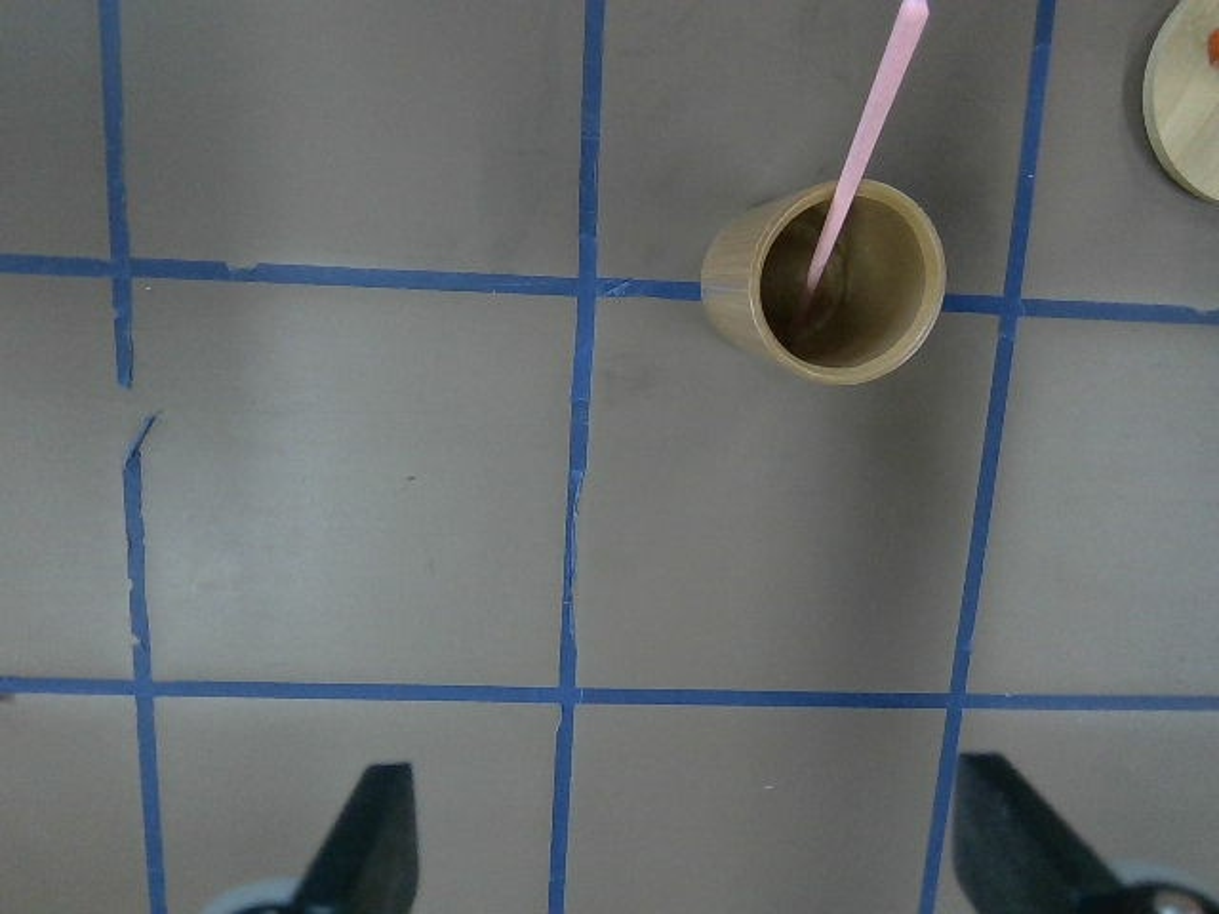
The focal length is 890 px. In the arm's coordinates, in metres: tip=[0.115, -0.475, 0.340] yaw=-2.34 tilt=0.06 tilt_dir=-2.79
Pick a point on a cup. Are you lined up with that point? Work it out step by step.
Cup: pixel (879, 299)
Where the gripper would land: (602, 476)
Offset right in the image ≈ 0.131 m
Offset up in the image ≈ 0.093 m
Image right, in the arm's axes = (cos(yaw), sin(yaw)) = (cos(-2.34), sin(-2.34)) = (-0.696, -0.718)
Image up, in the arm's axes = (-sin(yaw), cos(yaw)) = (0.718, -0.696)
Move = offset right × image right + offset up × image up = 0.131 × (-0.696, -0.718) + 0.093 × (0.718, -0.696) = (-0.024, -0.159) m
Target = tip + move = (0.115, -0.475) + (-0.024, -0.159) = (0.091, -0.634) m
Distance to move = √((-0.024)² + (-0.159)²) = 0.161 m
Lined up (within 0.02 m)? 0.161 ≥ 0.02, so no
